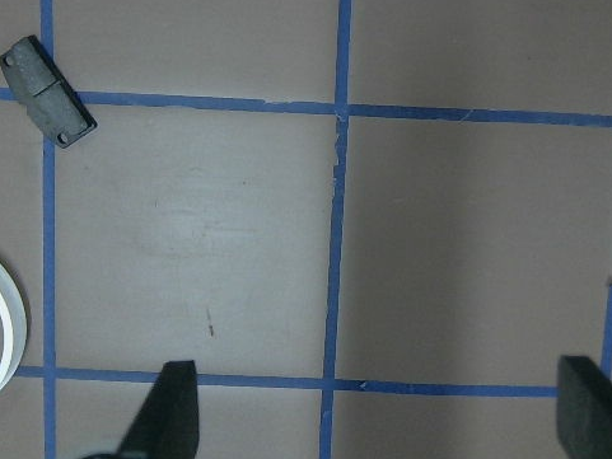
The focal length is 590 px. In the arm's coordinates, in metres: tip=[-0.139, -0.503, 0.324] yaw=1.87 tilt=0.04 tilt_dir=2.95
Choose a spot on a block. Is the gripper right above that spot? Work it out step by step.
Block: pixel (46, 90)
Going straight down, the gripper lands at: (339, 195)
Gap right in the picture ≈ -0.232 m
Gap up in the picture ≈ 0.092 m
Picture right, in the arm's axes = (cos(yaw), sin(yaw)) = (cos(1.87), sin(1.87)) = (-0.295, 0.956)
Picture up, in the arm's axes = (-sin(yaw), cos(yaw)) = (-0.956, -0.295)
Move = gap right × picture right + gap up × picture up = -0.232 × (-0.295, 0.956) + 0.092 × (-0.956, -0.295) = (-0.020, -0.249) m
Target = tip + move = (-0.139, -0.503) + (-0.020, -0.249) = (-0.159, -0.752) m
Distance to move = √((-0.020)² + (-0.249)²) = 0.250 m
Lined up (within 0.02 m)? 0.250 ≥ 0.02, so no
